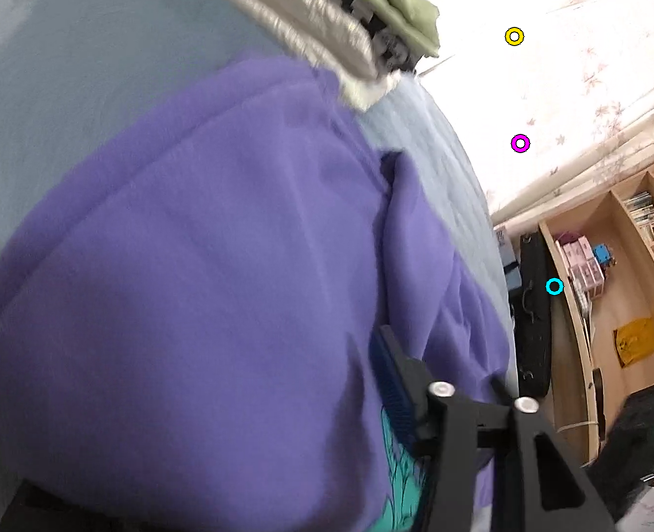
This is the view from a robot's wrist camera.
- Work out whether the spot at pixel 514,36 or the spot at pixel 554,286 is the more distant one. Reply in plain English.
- Farther: the spot at pixel 554,286
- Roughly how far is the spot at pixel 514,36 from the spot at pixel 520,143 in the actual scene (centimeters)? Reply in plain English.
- approx 60.2 centimeters
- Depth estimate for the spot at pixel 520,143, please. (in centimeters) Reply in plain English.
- 133.7 centimeters, roughly.
